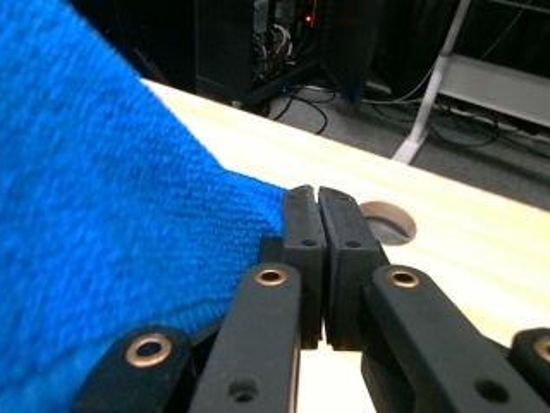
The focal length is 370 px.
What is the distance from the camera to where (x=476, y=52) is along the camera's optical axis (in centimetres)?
152.0

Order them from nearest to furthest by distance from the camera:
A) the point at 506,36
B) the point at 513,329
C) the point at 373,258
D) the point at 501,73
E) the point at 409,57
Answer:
the point at 373,258
the point at 513,329
the point at 501,73
the point at 506,36
the point at 409,57

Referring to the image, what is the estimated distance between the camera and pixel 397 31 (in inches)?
66.17

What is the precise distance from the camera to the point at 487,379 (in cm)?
4.9

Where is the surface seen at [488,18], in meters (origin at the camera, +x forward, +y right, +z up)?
(1.435, 0.843, 0.741)

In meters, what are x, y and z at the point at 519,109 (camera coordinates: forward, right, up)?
(1.287, 0.865, 0.343)

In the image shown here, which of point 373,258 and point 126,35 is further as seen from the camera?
point 126,35

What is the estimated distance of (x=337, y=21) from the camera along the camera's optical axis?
1.653m

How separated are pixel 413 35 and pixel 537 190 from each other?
0.845 metres

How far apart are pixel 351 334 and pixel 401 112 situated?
184.5 centimetres

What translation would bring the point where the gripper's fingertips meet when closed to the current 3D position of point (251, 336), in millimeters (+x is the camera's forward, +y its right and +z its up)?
(-56, -15, -13)

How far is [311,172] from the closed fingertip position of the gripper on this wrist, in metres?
0.217

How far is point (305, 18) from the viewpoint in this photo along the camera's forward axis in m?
1.781

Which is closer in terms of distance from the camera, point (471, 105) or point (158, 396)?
point (158, 396)

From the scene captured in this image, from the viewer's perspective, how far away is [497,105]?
1.319 meters

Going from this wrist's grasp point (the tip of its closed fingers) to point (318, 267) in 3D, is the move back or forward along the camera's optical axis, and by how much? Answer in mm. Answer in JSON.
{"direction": "back", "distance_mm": 32}

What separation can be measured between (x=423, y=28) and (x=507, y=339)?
1.729 meters

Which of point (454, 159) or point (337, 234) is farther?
point (454, 159)

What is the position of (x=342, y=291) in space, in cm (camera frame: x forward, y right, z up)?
(7.9, 1.5, -1.8)

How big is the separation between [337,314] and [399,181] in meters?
0.263

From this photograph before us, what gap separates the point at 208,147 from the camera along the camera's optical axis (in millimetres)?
347

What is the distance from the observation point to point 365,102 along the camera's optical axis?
1.817 meters

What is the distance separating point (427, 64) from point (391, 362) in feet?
6.164

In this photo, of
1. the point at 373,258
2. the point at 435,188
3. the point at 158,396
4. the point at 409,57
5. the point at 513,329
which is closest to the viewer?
the point at 158,396

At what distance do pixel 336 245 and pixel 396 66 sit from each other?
1898mm

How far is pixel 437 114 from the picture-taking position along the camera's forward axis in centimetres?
176.9

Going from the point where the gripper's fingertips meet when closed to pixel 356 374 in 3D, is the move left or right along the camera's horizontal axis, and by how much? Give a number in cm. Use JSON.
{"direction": "right", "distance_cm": 3.2}
